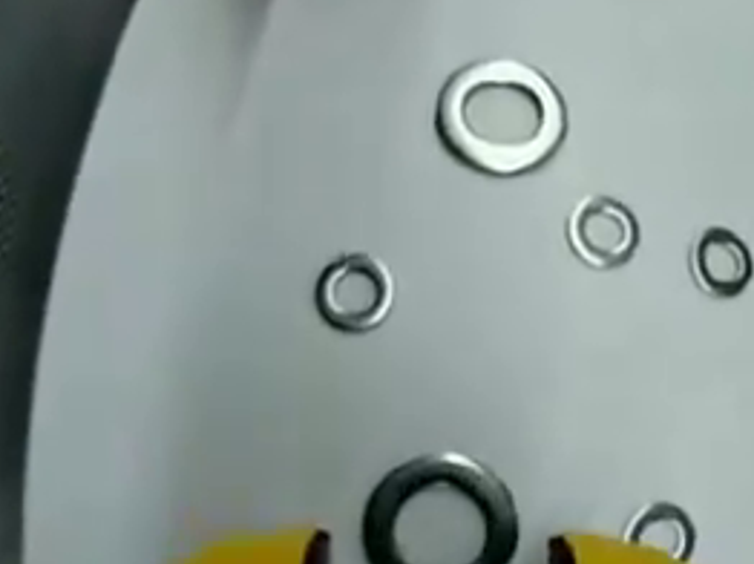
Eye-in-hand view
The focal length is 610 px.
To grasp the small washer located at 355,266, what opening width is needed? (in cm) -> Close to 1.8 cm.
